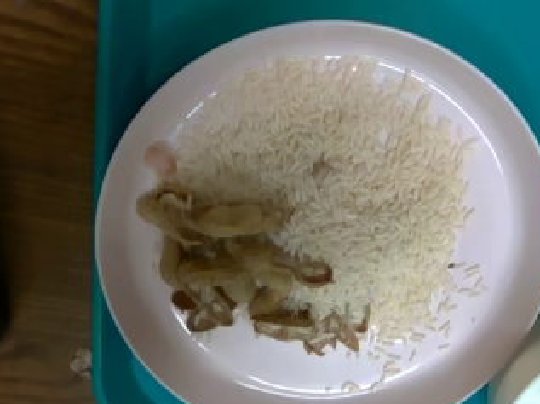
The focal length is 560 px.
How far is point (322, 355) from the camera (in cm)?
25.8
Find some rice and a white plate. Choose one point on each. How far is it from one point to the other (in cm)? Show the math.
Rice: at (315, 138), depth ≈ 21.2 cm
White plate: at (270, 391), depth ≈ 26.5 cm
Offset in the image plane ≈ 11.1 cm
Depth offset = 26.5 - 21.2 = 5.3 cm
Distance = √(offset in the image plane² + depth offset²) = √(11.1² + 5.3²) = 12.3 cm
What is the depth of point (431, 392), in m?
0.263
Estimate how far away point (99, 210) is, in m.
0.207
